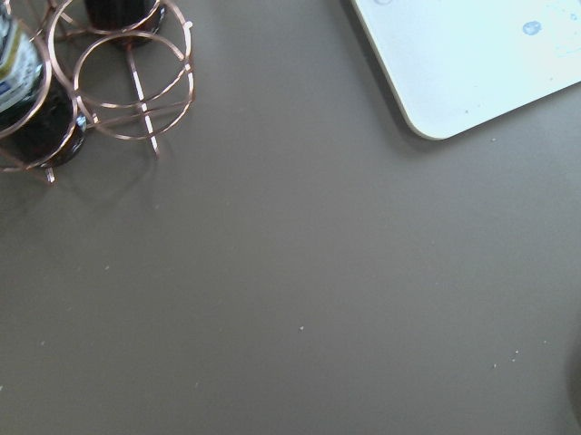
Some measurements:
Distance from camera: which is greater, the surface at (410, 283) or the surface at (74, 308)? Format: JSON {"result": "surface at (410, 283)"}
What distance is the surface at (560, 336) from the camera at? In cm, please. Format: JSON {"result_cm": 43.8}
In this photo, does the surface at (504, 43) lie less than 22cm from the point the shot was taken from? Format: JSON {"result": false}
closer one? the surface at (472, 65) / the surface at (53, 274)
Format: JSON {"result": "surface at (53, 274)"}
Guess how far the surface at (516, 222) is from the lens. In cm, please. Format: JSON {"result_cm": 44.3}
Estimate the true distance between the surface at (74, 308) and the surface at (504, 43). In cm, please. Format: JSON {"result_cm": 50.7}
